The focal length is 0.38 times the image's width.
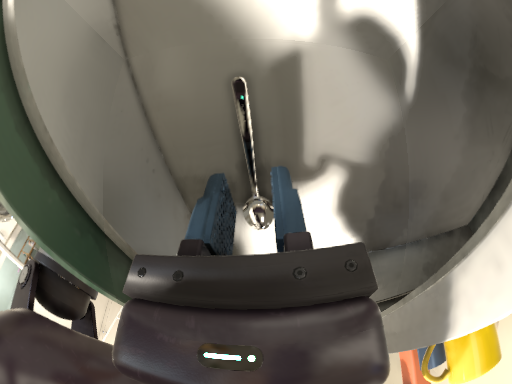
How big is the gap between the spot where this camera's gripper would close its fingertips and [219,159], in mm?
40

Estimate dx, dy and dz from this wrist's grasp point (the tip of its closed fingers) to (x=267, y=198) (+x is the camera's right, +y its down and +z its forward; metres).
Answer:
(0.013, 0.006, 0.045)

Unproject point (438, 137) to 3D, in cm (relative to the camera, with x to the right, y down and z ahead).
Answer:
(17.2, -5.1, 12.1)

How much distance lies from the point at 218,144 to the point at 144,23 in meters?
0.105

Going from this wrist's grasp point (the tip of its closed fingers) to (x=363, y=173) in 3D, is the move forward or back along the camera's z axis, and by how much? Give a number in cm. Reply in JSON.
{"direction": "forward", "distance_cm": 2.3}

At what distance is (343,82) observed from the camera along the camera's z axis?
0.344 ft

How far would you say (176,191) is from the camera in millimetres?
166

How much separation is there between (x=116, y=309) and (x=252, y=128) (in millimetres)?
3561

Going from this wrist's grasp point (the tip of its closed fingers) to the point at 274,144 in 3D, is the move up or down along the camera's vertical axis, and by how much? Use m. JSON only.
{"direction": "up", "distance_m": 0.035}

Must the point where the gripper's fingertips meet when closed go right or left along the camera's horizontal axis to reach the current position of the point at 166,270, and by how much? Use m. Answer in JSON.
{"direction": "left", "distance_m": 0.032}

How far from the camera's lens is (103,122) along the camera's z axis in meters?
0.080

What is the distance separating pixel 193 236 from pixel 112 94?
3.83 inches

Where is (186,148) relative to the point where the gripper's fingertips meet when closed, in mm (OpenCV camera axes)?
(-51, -34, 10)

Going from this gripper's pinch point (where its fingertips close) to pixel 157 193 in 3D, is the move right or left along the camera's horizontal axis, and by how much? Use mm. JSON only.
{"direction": "left", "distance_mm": 72}

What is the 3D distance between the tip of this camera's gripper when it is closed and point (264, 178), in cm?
3.3

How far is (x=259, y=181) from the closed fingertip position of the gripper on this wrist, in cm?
3.4

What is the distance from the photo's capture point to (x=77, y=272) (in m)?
0.064

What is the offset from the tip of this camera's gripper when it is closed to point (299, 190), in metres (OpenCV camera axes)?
(0.041, -0.001, 0.038)

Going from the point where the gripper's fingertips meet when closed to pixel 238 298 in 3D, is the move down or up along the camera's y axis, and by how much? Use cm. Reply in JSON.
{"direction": "down", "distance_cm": 3.4}

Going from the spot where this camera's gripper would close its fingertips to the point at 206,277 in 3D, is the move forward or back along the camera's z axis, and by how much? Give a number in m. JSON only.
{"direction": "back", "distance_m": 0.069}
